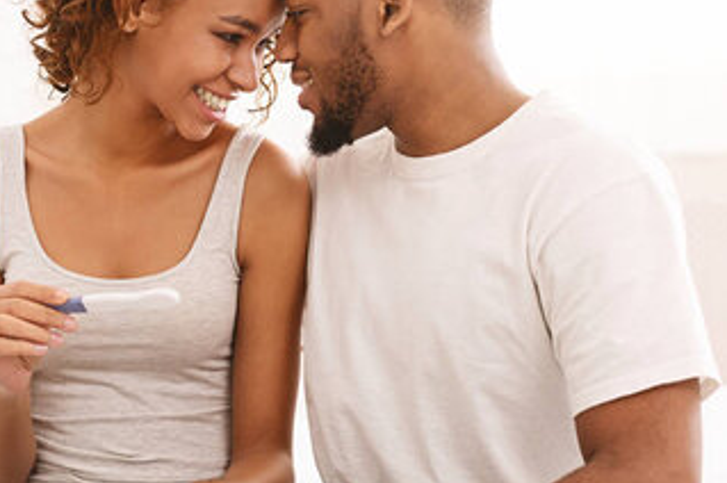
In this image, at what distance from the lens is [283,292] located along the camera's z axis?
4.72ft

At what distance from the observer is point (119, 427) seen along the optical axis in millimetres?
1409

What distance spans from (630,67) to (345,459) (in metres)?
2.20

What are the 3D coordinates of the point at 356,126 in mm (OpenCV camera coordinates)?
(-7, -115, 1397)

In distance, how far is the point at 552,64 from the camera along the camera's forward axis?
133 inches

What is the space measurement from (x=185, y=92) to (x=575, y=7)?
2088 mm

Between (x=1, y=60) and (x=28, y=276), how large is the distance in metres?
2.17

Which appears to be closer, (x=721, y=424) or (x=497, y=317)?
(x=497, y=317)

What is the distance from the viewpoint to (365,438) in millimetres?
1328

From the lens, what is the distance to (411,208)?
135 centimetres

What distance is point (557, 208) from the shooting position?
125 cm

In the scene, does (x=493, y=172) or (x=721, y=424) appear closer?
(x=493, y=172)

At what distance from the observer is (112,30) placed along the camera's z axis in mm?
1513

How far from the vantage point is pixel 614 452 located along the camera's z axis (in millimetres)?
1144

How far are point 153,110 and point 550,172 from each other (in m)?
0.47

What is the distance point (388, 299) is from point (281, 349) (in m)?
0.16

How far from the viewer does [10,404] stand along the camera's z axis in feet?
4.34

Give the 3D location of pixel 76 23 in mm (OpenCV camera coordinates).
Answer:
(-319, -242, 1532)

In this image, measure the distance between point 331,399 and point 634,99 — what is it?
7.05 ft

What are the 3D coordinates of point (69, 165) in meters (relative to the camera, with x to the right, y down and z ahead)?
(-0.32, -0.08, 1.50)
